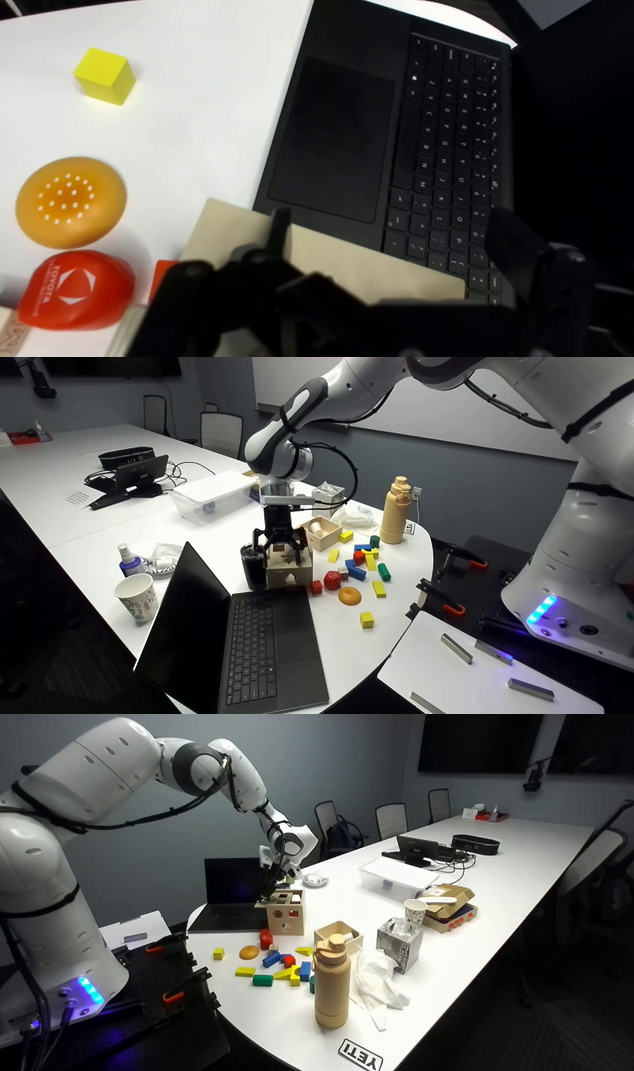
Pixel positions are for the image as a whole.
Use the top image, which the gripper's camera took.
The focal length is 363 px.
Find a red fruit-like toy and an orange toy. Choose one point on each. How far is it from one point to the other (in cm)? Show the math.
Red fruit-like toy: at (79, 292), depth ≈ 21.2 cm
Orange toy: at (72, 203), depth ≈ 25.5 cm
Difference across the image ≈ 5.9 cm
Depth difference = 25.5 − 21.2 = 4.3 cm
Total distance = √(difference across the image² + depth difference²) = √(5.9² + 4.3²) = 7.3 cm
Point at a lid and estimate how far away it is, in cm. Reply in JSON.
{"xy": [341, 258], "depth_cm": 16.2}
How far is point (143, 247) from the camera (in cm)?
26.9
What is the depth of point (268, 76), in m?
0.35
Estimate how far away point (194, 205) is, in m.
0.29
